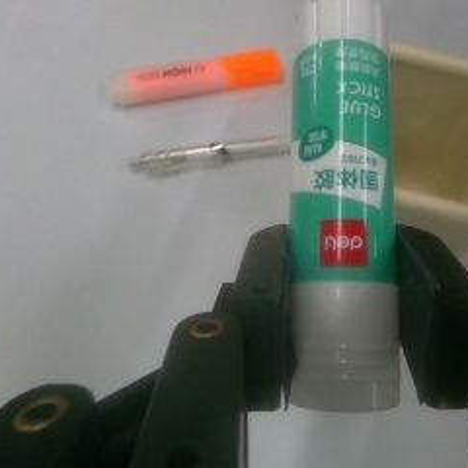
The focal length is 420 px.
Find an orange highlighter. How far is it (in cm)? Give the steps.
Position in the image: (246, 69)
Edge pixels: (109, 91), (279, 63)
Span in the image = √((279 − 109)² + (91 − 63)²) = 172 px
Physical span ≈ 11.8 cm
Distance from the camera = focal length × physical span ÷ span in the image = 420 × 11.8 ÷ 172 = 28.8 cm
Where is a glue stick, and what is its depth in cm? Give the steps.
Position in the image: (342, 219)
Edge pixels: (291, 205), (392, 205)
Span in the image = 392 − 291 = 101 px
Physical span ≈ 2.1 cm
Distance from the camera = focal length × physical span ÷ span in the image = 420 × 2.1 ÷ 101 = 8.7 cm
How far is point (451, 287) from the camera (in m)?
0.07
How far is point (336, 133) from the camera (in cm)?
8.7
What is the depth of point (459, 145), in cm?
22.5
